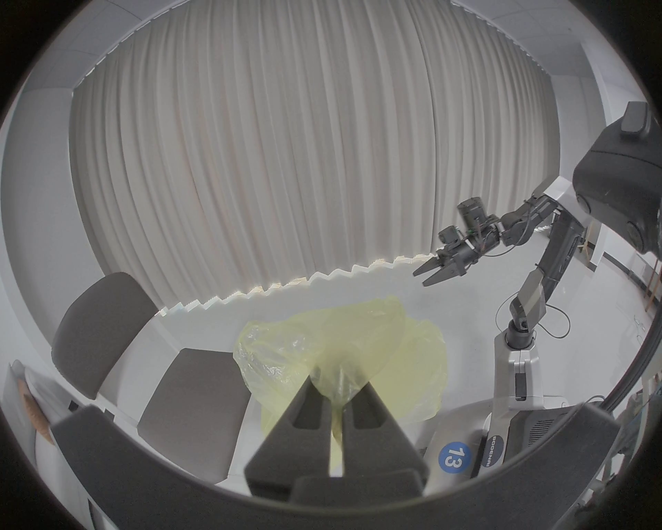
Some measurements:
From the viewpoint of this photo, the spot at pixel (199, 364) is 45.7 centimeters away.
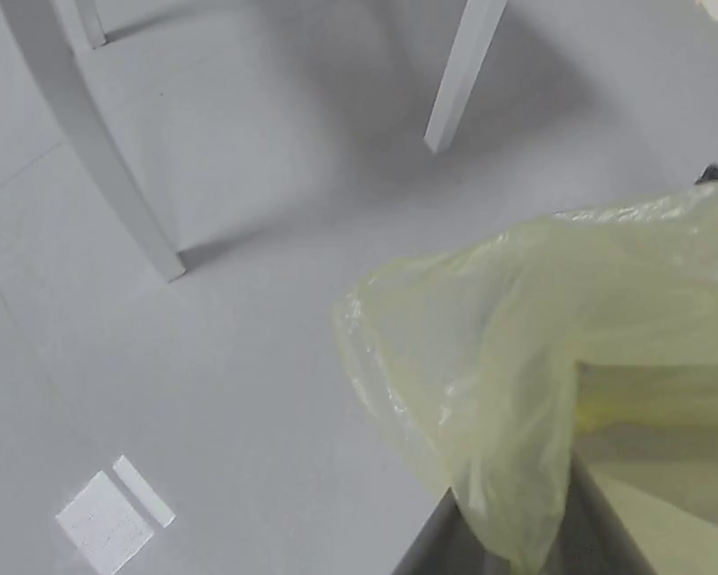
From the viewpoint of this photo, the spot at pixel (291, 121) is 55.0 centimeters away.
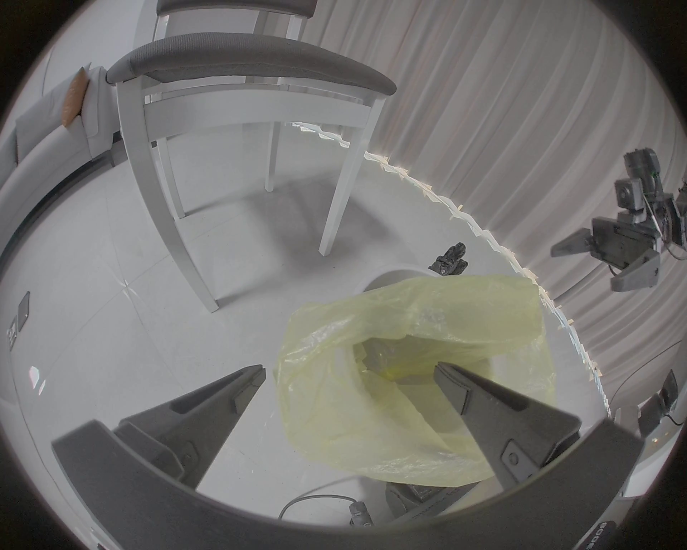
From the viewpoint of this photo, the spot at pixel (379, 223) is 72.7 centimeters away.
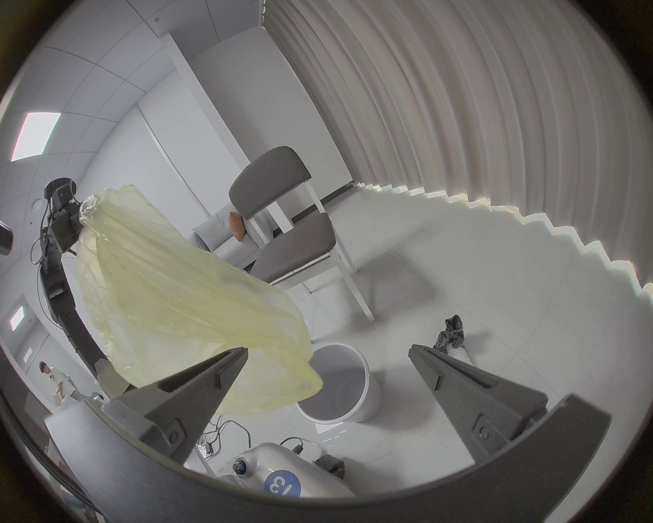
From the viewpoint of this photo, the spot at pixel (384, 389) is 51.6 centimeters away.
